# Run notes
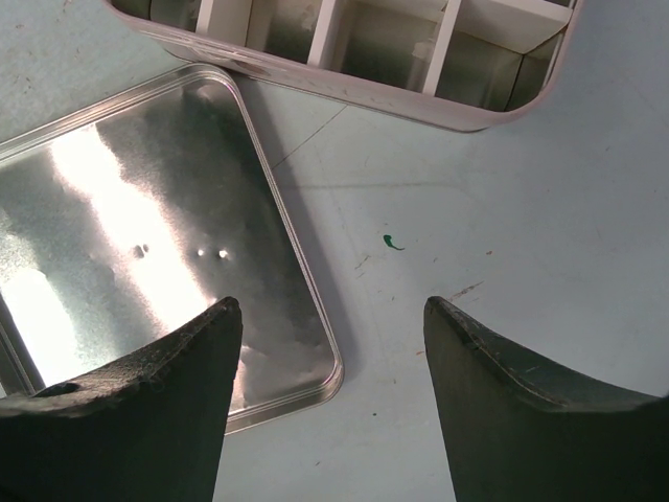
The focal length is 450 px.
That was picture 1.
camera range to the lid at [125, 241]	0.243 m
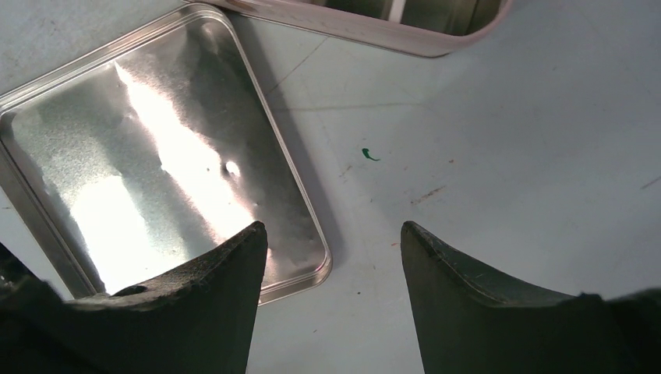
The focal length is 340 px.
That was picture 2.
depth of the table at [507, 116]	0.200 m
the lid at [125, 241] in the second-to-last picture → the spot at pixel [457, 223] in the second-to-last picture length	0.177 m
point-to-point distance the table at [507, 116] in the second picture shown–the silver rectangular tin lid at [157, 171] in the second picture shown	0.224 m
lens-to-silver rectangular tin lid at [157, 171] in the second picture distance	0.221 m
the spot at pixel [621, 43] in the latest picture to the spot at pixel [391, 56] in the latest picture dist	0.128 m
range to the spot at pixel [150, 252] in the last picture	0.237 m
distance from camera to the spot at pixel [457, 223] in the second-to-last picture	0.234 m
